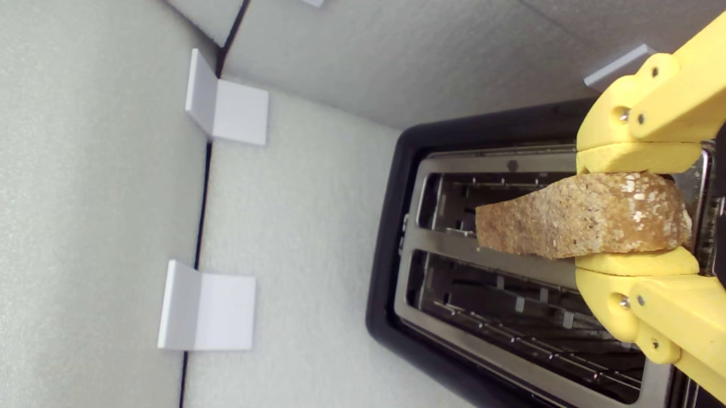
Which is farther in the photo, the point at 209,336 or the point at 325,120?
the point at 325,120

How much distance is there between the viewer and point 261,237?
0.447 m

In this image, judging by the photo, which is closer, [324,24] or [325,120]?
[324,24]

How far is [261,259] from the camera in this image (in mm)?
442

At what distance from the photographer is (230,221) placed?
1.423 feet

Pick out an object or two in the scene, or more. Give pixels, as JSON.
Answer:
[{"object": "bread", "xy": [578, 221]}, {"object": "toaster", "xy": [397, 226]}]

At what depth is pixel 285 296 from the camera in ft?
1.466

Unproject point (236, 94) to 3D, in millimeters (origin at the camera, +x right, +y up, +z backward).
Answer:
(-127, 129, -464)

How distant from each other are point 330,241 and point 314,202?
0.049 m

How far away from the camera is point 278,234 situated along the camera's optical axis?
45.7cm

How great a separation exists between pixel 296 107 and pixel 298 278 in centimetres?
20.3

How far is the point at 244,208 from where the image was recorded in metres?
0.445

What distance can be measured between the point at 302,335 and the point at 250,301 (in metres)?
0.069

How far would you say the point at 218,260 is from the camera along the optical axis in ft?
1.375

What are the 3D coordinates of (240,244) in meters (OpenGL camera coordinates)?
(-0.115, -0.034, -0.433)

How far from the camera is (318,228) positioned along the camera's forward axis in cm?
48.5

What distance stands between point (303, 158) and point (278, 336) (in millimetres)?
200
